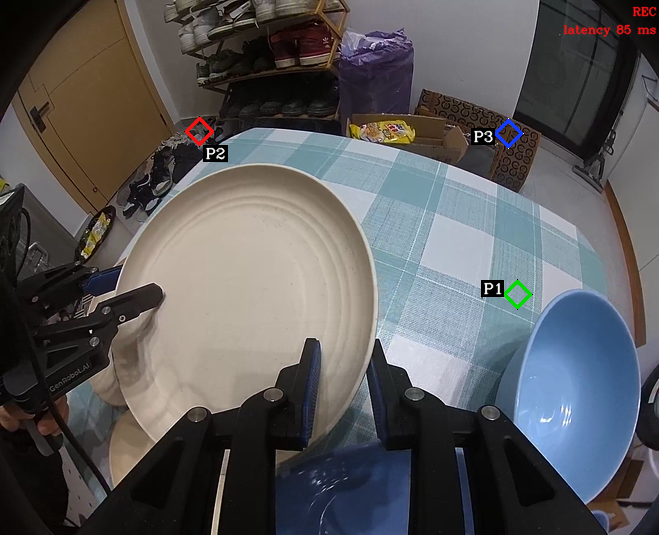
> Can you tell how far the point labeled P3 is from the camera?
65.5 centimetres
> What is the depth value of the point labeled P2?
108.3 centimetres
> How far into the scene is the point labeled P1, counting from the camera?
22.1 centimetres
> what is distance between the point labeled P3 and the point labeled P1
83.7 centimetres
